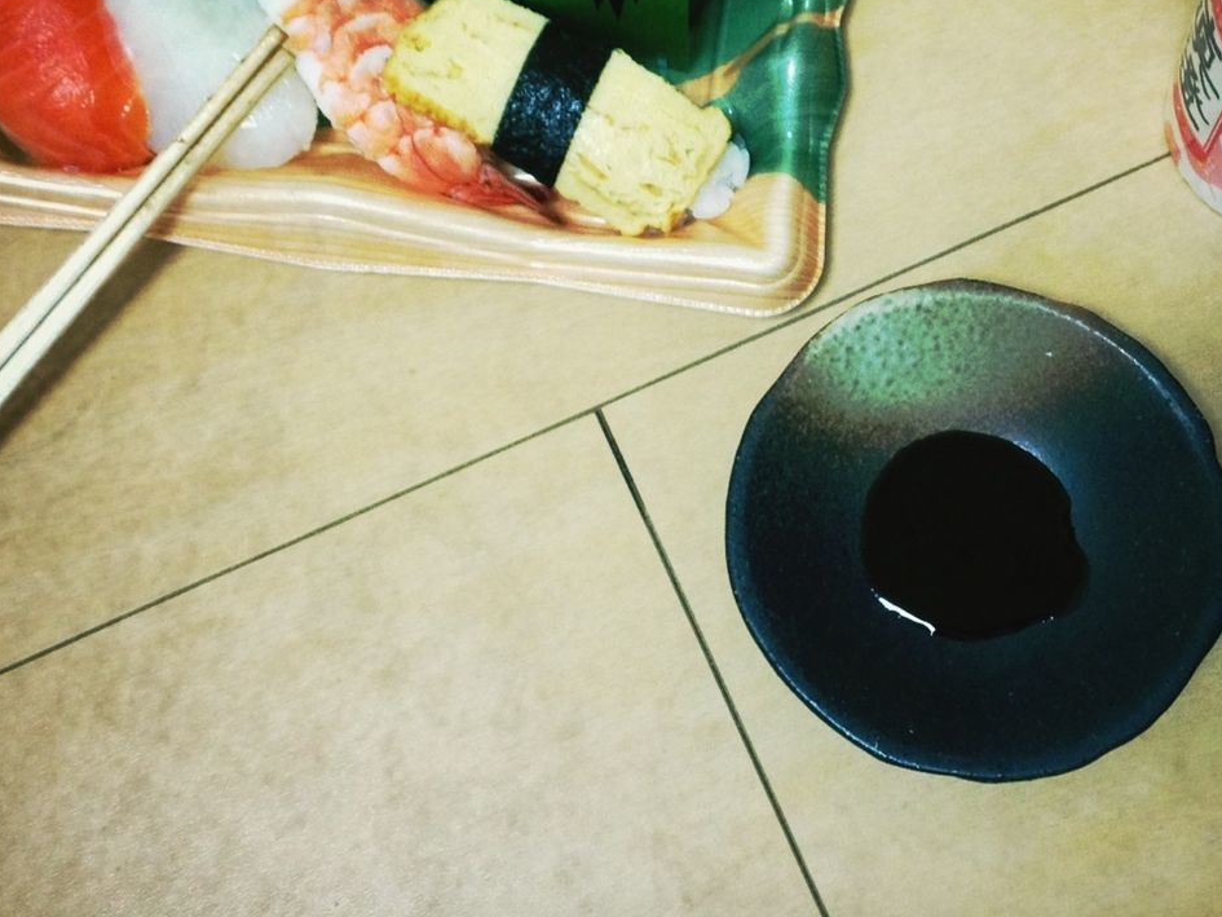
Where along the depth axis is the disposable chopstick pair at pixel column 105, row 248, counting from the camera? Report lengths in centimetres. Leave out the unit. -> 37.8
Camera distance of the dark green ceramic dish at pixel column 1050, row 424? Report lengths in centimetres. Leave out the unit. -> 36.0
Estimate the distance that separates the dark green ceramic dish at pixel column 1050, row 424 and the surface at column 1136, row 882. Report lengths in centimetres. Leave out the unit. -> 12.1
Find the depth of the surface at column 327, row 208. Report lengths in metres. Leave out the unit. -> 0.390
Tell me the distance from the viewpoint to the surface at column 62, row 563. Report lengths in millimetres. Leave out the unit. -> 407
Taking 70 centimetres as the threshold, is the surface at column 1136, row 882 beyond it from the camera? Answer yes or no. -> no
